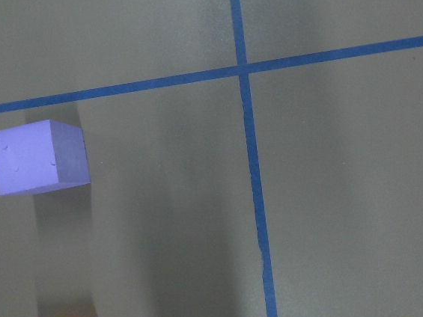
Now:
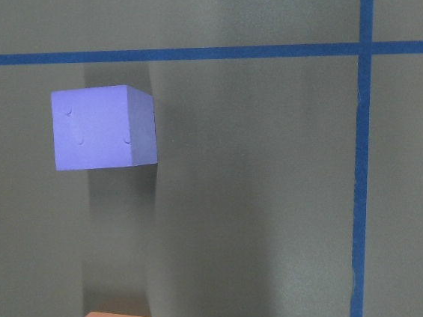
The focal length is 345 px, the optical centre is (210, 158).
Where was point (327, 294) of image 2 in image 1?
[206, 284]
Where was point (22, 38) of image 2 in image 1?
out of view
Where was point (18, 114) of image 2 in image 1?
out of view
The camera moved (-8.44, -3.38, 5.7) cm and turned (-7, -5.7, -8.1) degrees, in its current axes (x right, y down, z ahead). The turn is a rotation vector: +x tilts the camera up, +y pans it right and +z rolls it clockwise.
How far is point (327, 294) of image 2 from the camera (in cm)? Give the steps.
Match in image 1: (206, 284)
Lens distortion: small
Without the rotation = (206, 284) rotated by (7, 5.7, 8.1) degrees = (226, 239)
Parallax in x = 226 - 327 = -101 px
Pixels from centre = 226 - 210 = 16 px
Depth = (focal length * move right - pixels from centre * move ahead) / parallax = (345 * (-8.44) - 16 * 5.7) / (-101) = (-2911.8 - 91.2) / (-101) = -3003 / (-101) = 29.7 cm
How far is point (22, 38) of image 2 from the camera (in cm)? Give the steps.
Match in image 1: out of view, so can't triangulate
Estimated depth: about 32.9 cm
